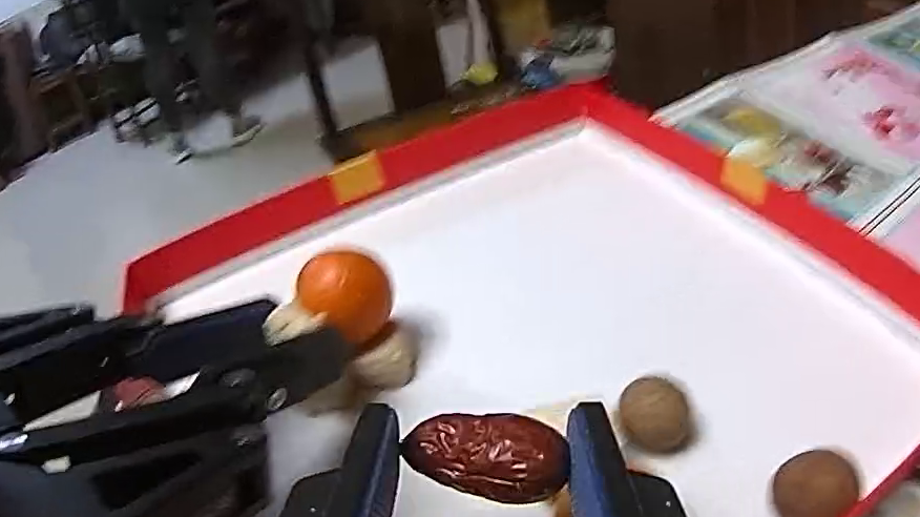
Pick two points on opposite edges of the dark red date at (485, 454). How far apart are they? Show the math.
Real size: about 1.6 cm
Edge pixels: (485, 414), (485, 499)
Size in the image = 499 - 414 = 85 px
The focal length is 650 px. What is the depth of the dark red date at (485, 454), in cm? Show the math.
Distance from the camera = focal length * real size / size in the image = 650 * 1.6 / 85 = 12.2 cm
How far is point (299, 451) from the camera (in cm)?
20.1
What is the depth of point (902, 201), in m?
0.274
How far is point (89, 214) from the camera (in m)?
2.378
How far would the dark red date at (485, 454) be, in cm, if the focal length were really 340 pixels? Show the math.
Distance from the camera = focal length * real size / size in the image = 340 * 1.6 / 85 = 6.4 cm
